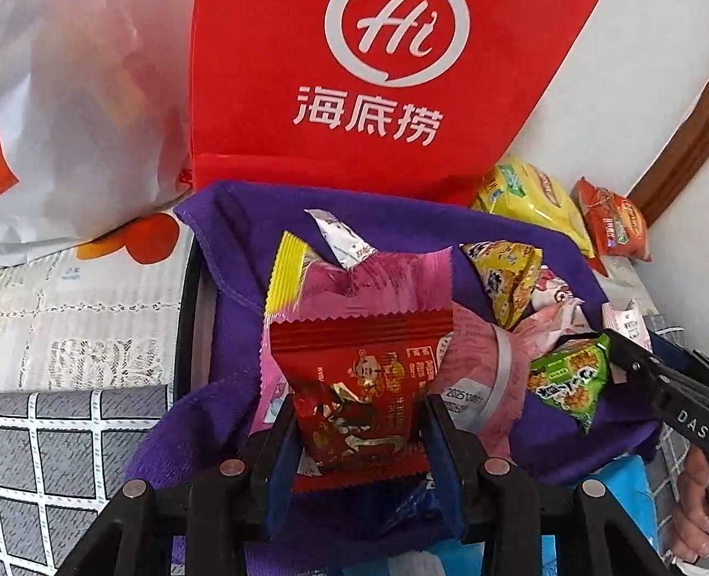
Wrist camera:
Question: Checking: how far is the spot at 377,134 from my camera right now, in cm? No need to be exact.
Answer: In this image, the depth of the spot at 377,134 is roughly 21 cm.

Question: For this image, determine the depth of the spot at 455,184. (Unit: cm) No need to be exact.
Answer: From where the picture was taken, the spot at 455,184 is about 25 cm away.

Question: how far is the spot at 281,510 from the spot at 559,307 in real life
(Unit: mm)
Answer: From the spot at 559,307 to the spot at 281,510 it is 202 mm.

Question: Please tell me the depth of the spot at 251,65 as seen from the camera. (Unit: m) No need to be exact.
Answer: The distance from the camera to the spot at 251,65 is 0.15 m.

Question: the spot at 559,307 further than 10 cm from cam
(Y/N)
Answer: Y

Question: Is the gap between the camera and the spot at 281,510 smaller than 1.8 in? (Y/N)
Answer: N

